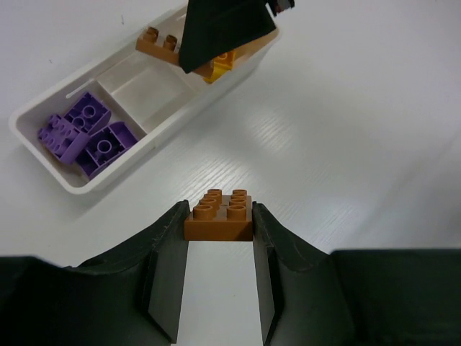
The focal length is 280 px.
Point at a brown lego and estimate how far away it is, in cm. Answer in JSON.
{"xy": [220, 218], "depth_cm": 13.5}
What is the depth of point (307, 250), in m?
0.083
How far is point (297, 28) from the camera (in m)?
0.412
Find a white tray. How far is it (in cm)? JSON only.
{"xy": [149, 94], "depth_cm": 34.0}
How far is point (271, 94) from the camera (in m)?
0.380
